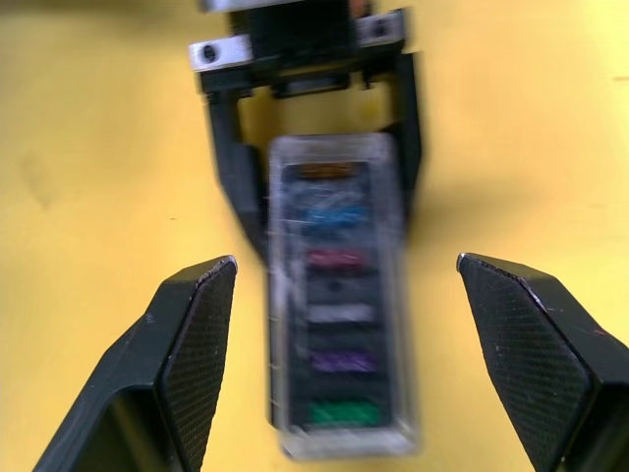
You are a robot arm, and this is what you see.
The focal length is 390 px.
Question: Give me the difference in range between pixel (x=413, y=161) and pixel (x=162, y=456), the first being farther.
A. 8.4 cm
B. 11.8 cm
C. 16.7 cm
Answer: A. 8.4 cm

Question: Need the closer of pixel (x=615, y=340) and pixel (x=293, y=395) to the camera.
A. pixel (x=293, y=395)
B. pixel (x=615, y=340)
Answer: B. pixel (x=615, y=340)

Question: Given pixel (x=479, y=325) and pixel (x=310, y=181), return the one closer to the camera.
A. pixel (x=310, y=181)
B. pixel (x=479, y=325)
Answer: B. pixel (x=479, y=325)

Question: At what distance from the camera does pixel (x=391, y=194) appear?
A. 59.9 cm
B. 28.5 cm
C. 13.6 cm
Answer: C. 13.6 cm

